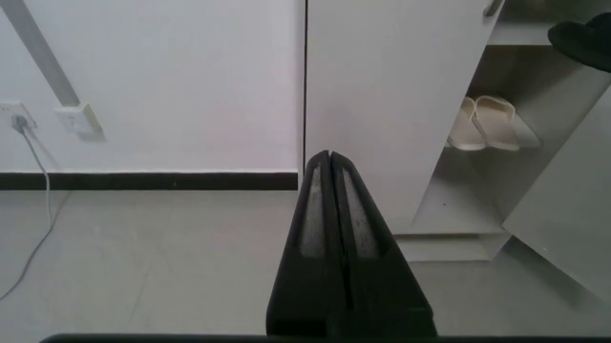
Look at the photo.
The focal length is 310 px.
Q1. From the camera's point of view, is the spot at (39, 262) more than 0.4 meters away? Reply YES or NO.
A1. YES

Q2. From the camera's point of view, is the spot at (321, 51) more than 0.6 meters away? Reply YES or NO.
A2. NO

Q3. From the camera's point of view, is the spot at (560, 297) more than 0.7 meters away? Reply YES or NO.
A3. YES

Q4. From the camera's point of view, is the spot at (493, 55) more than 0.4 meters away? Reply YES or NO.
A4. YES

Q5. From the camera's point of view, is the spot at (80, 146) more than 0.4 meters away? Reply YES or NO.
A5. YES

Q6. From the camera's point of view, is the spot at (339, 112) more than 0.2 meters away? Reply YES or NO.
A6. YES

